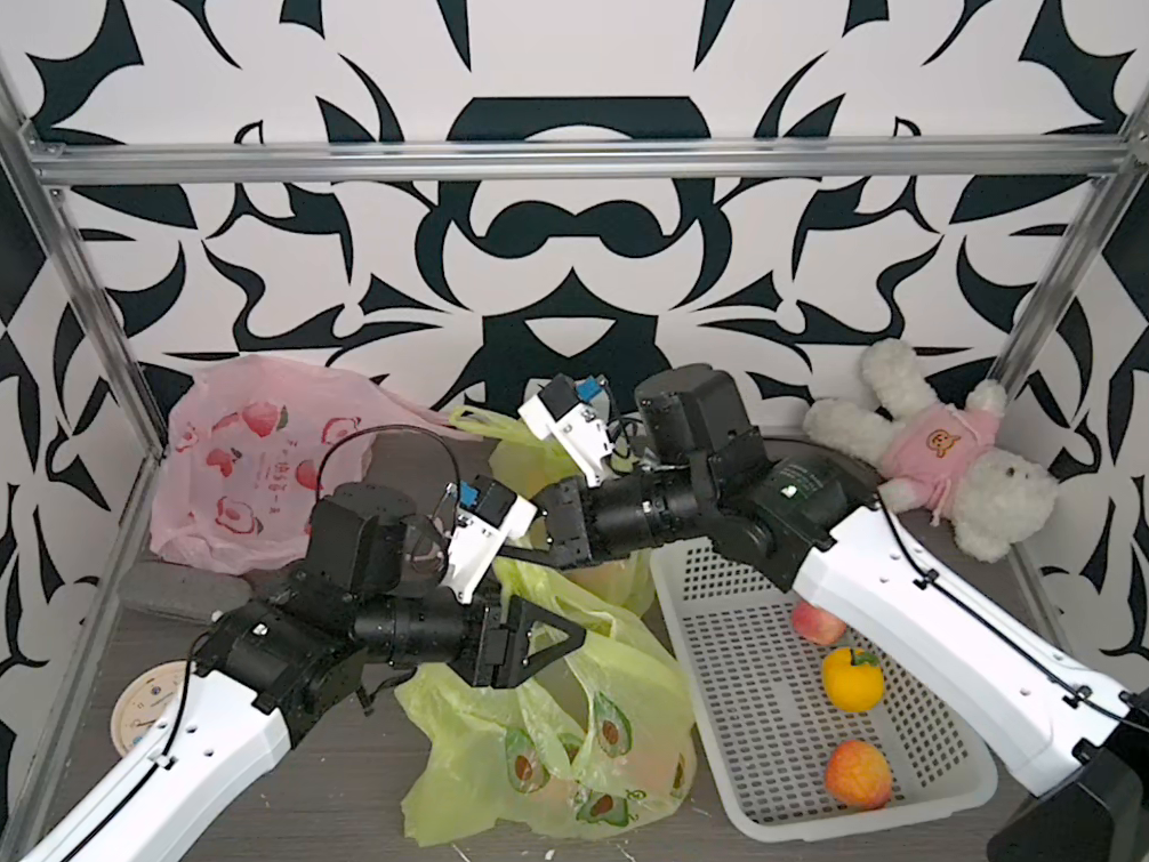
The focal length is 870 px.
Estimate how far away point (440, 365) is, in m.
1.178
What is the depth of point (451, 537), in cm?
63.2
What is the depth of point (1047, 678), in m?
0.469
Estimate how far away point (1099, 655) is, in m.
1.019
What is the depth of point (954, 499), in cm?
108.5
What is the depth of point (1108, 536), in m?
1.000
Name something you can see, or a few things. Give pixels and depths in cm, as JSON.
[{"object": "orange peach", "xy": [858, 775], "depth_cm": 84.9}, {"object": "white plush bunny pink shirt", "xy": [948, 460], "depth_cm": 109.6}]
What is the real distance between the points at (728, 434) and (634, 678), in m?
0.252
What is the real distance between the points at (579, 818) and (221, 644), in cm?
39.1
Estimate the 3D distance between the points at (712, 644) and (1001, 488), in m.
0.405
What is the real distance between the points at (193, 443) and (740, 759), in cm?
75.3
